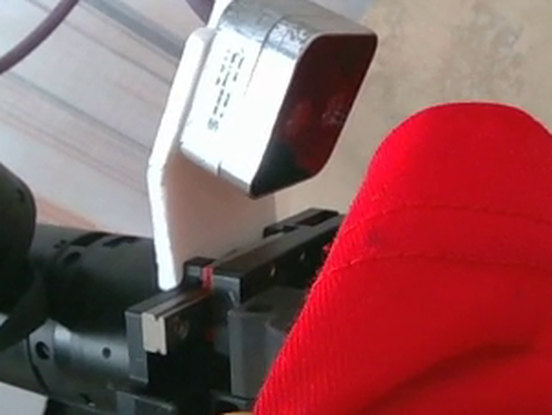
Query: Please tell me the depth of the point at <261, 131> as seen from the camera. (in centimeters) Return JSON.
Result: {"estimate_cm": 15.7}
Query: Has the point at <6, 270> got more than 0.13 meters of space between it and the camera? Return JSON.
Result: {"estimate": true}
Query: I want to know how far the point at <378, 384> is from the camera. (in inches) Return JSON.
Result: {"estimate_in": 3.2}
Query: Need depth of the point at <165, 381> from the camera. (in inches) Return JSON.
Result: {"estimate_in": 6.7}
